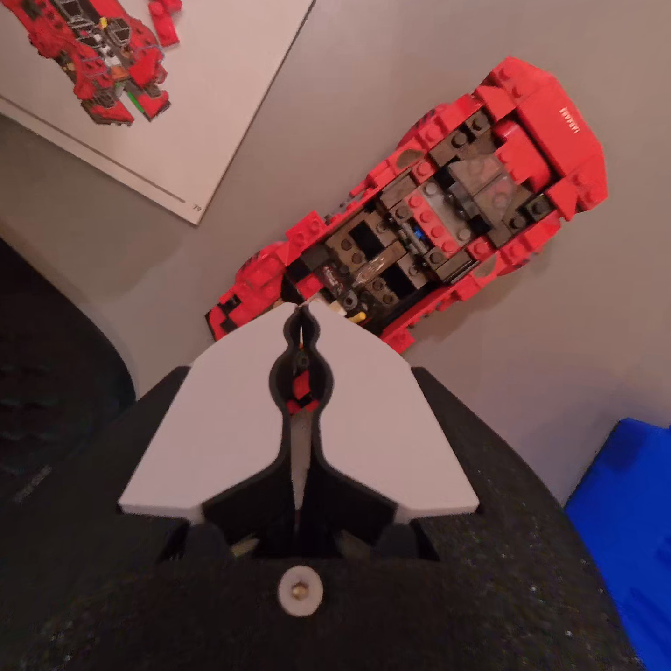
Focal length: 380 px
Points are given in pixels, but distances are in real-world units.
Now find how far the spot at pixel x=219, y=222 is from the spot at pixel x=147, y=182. Around 0.037 m.
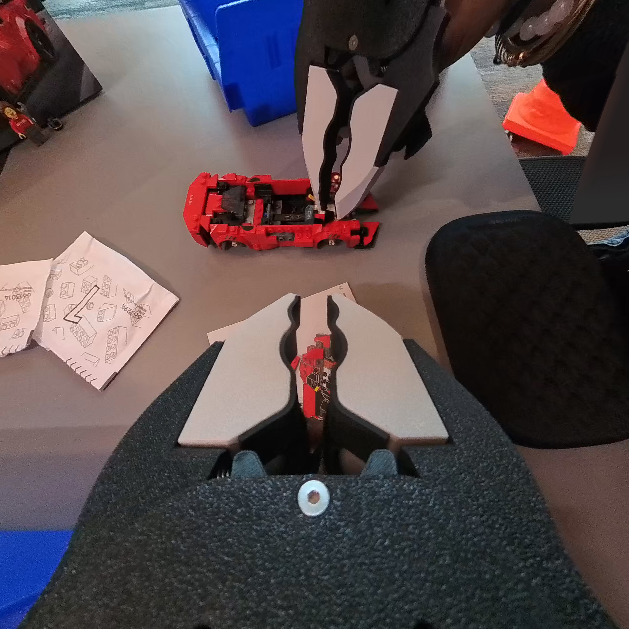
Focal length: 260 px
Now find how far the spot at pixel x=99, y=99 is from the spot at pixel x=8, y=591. Around 0.479 m.
